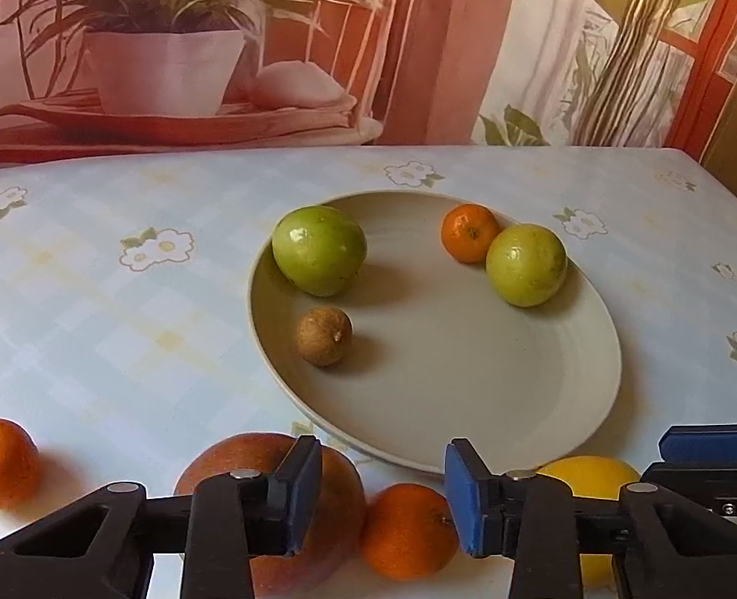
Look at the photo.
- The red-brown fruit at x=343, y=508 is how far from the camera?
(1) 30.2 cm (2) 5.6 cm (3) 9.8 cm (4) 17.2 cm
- 4
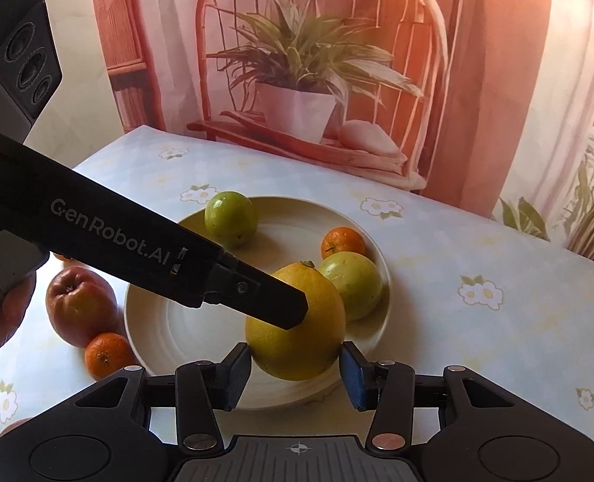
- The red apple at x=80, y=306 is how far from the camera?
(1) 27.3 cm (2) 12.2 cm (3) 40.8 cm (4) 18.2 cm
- 4
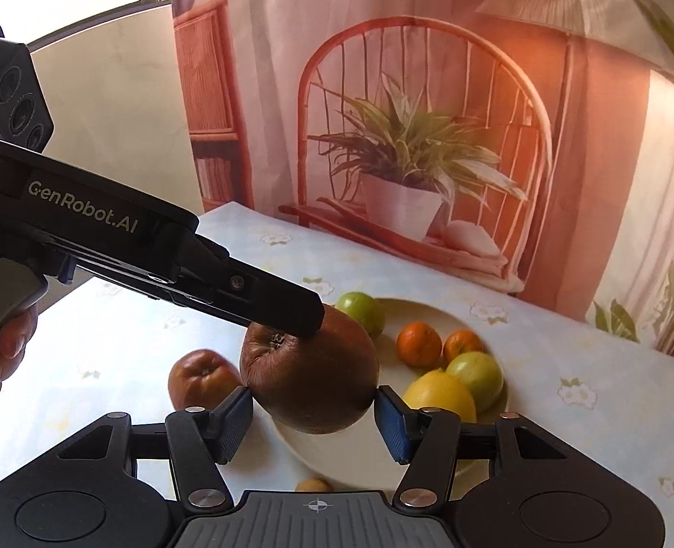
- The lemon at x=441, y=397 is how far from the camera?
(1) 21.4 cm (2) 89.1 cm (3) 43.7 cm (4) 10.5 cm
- 1
